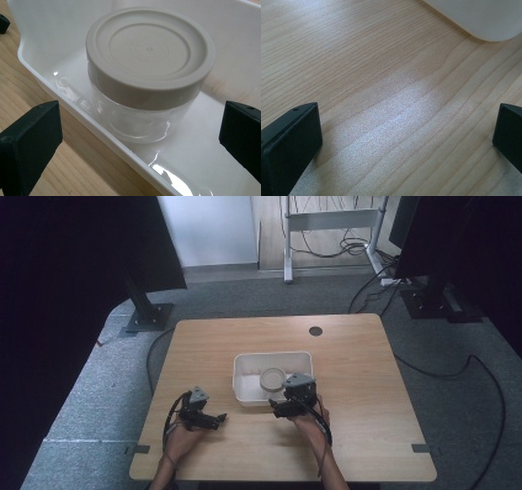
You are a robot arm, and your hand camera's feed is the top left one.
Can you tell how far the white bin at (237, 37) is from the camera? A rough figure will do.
16 centimeters

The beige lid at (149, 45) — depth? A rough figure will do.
12 centimeters

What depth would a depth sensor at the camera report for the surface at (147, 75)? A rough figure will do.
10 centimeters

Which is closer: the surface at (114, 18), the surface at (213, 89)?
the surface at (114, 18)

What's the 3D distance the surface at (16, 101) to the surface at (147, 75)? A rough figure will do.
16 centimeters

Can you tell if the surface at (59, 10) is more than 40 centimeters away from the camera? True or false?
false

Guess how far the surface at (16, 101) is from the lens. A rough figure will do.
18 centimeters

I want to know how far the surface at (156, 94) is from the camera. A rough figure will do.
9 centimeters

